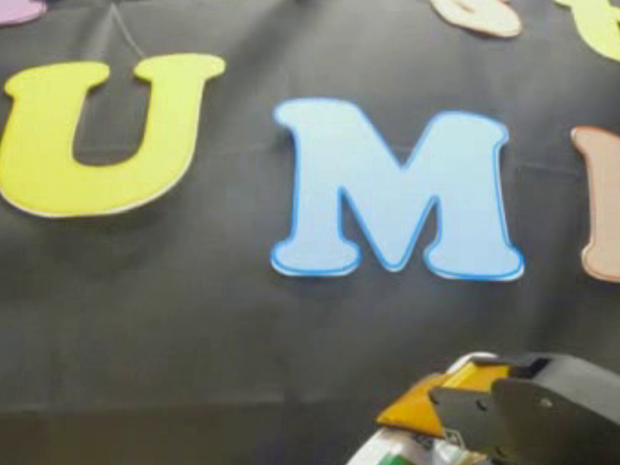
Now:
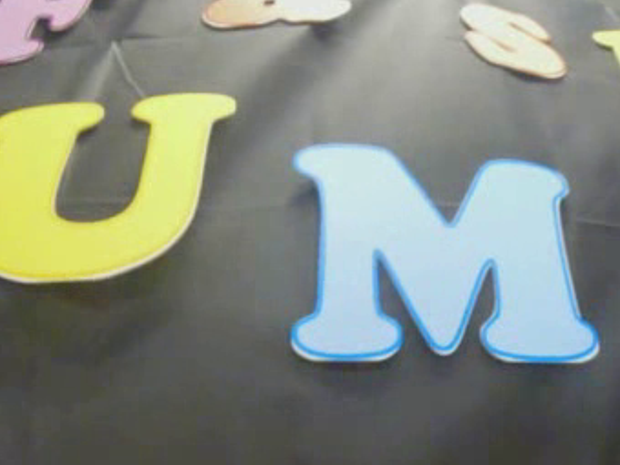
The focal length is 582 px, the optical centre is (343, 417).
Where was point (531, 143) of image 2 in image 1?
[480, 96]
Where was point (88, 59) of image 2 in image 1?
[89, 20]
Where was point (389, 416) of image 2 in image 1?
[349, 320]
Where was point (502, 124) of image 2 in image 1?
[456, 80]
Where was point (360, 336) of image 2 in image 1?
[326, 257]
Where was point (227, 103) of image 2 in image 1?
[217, 63]
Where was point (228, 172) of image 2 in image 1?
[218, 122]
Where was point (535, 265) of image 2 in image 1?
[474, 201]
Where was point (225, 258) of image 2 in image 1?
[216, 193]
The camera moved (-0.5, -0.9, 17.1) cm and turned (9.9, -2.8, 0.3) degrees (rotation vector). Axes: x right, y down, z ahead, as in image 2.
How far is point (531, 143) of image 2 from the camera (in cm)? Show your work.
In image 1: (480, 96)
Lens distortion: too large to triangulate
Depth ≈ 76.3 cm
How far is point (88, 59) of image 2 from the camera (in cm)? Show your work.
In image 1: (89, 20)
Lens distortion: too large to triangulate
Depth ≈ 68.9 cm
